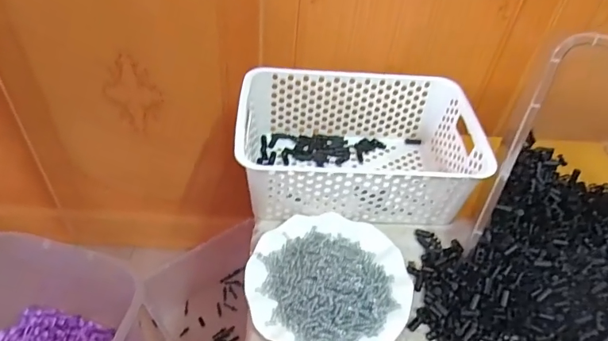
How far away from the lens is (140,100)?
31.17 inches

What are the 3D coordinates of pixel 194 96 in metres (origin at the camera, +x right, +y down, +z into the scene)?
(-0.194, -0.131, 0.785)

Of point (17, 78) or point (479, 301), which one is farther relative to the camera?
point (17, 78)

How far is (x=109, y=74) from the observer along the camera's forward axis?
2.491ft

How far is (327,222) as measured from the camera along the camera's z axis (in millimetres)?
570

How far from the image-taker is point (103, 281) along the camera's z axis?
1.047 meters

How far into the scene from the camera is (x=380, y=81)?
651 millimetres

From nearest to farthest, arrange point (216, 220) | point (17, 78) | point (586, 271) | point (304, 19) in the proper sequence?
1. point (586, 271)
2. point (304, 19)
3. point (17, 78)
4. point (216, 220)

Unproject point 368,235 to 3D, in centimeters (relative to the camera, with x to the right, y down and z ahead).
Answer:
(8.1, 8.2, 55.5)

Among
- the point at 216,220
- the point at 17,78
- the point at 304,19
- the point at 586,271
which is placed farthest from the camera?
the point at 216,220

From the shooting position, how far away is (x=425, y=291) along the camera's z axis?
0.521m

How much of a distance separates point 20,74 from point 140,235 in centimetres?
49.7

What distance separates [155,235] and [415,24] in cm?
80.3

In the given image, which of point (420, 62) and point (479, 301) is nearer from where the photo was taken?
point (479, 301)

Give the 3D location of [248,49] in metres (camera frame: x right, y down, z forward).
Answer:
(-0.091, -0.196, 0.722)

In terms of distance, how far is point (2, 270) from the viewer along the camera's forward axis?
39.48 inches

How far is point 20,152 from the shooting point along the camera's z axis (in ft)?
3.365

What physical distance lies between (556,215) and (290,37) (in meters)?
0.453

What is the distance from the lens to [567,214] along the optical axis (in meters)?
0.569

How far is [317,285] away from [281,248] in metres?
0.077

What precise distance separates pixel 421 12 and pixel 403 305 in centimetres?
44.0

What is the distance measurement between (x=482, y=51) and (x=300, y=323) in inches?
20.64

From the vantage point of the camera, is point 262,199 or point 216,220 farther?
point 216,220
